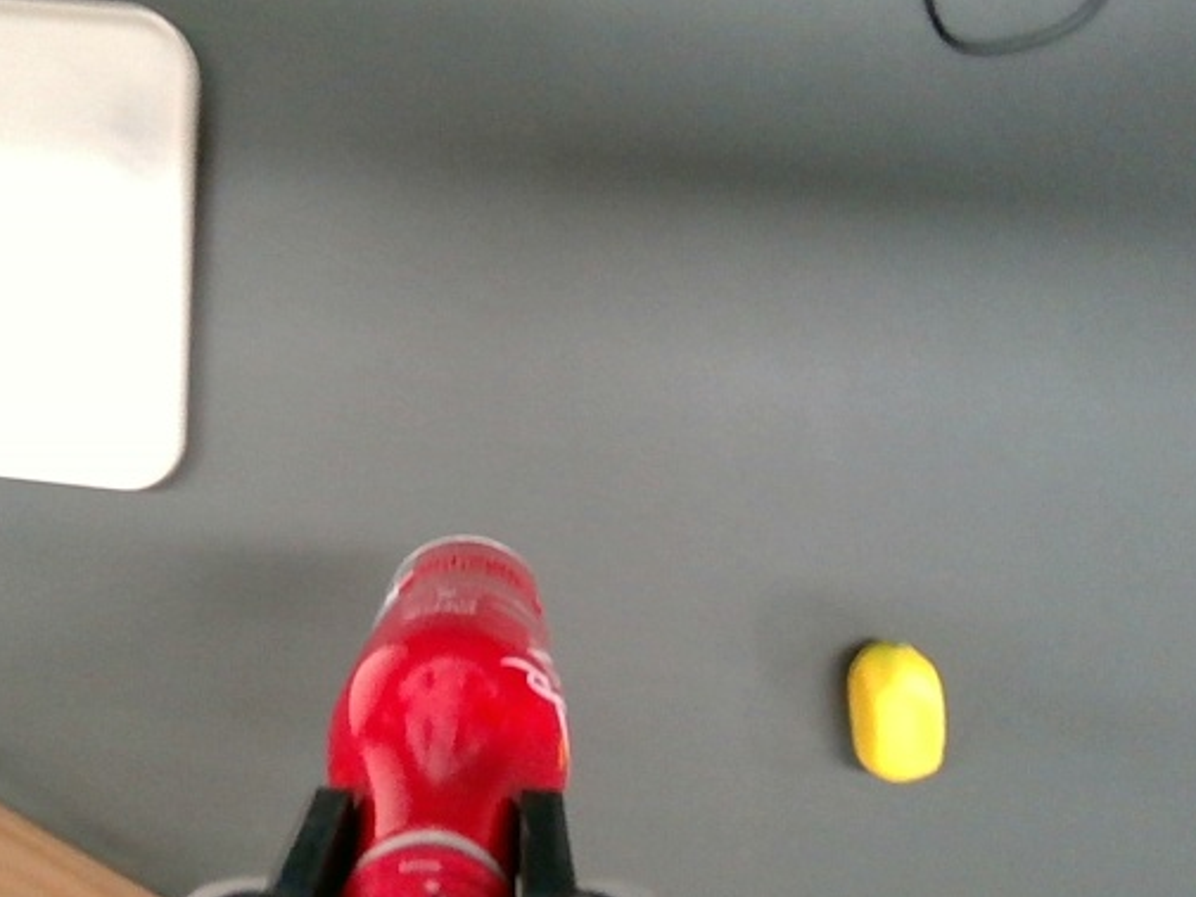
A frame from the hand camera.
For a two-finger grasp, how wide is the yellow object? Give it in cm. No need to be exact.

around 5 centimeters

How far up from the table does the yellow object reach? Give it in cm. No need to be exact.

around 4 centimeters

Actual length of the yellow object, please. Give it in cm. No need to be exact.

around 8 centimeters

